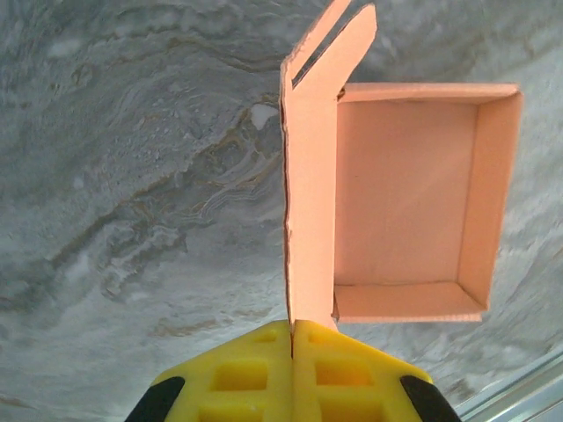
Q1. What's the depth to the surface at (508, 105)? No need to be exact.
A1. 8 inches.

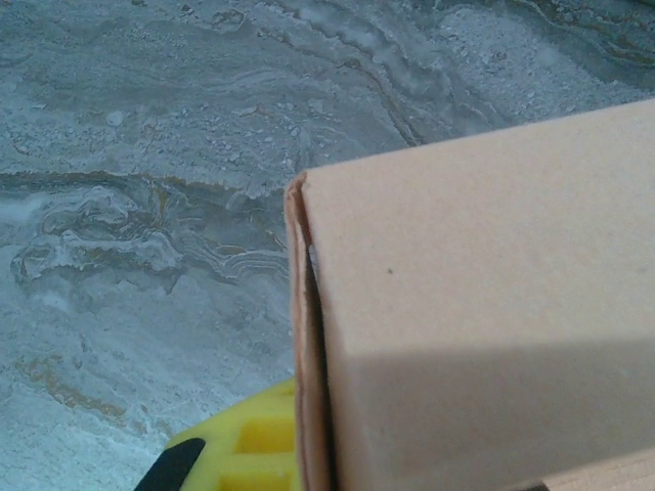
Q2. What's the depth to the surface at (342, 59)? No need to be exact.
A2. 10 inches.

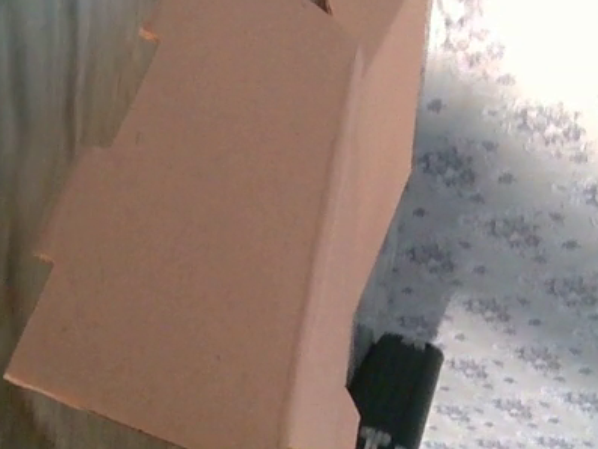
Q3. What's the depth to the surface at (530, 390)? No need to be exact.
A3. 27 inches.

